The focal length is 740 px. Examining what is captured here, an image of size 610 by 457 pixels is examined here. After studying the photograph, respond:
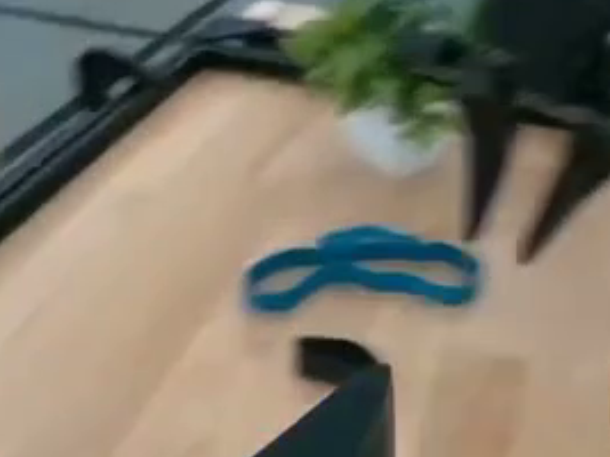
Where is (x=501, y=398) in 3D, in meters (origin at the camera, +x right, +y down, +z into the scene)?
(0.106, 0.092, 0.385)

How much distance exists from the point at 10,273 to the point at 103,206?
3.15 inches

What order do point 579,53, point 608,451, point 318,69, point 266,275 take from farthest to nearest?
point 318,69
point 266,275
point 608,451
point 579,53

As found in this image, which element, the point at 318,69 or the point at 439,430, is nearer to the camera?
the point at 439,430

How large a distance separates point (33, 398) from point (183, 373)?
2.97 inches

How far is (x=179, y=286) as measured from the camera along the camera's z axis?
47.1 centimetres

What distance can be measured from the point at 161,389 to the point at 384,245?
0.165m

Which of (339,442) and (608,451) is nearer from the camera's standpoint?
(339,442)

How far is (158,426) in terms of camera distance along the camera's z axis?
388mm

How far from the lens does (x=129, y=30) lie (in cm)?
290.1

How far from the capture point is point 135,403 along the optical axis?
1.312 ft

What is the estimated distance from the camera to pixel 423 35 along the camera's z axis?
38.0 cm

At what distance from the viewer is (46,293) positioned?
47.3cm

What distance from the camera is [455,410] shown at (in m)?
0.382

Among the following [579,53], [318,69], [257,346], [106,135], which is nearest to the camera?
[579,53]

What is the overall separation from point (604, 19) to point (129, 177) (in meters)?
0.373

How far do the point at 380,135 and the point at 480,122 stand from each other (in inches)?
6.72

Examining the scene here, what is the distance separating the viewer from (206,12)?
10.020 feet

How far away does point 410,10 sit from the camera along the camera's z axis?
484 mm

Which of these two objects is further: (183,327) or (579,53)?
(183,327)

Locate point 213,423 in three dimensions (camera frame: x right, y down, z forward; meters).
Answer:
(-0.045, 0.099, 0.385)

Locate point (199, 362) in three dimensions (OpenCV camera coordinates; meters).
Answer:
(-0.056, 0.074, 0.421)

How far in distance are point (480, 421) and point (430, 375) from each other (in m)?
0.040
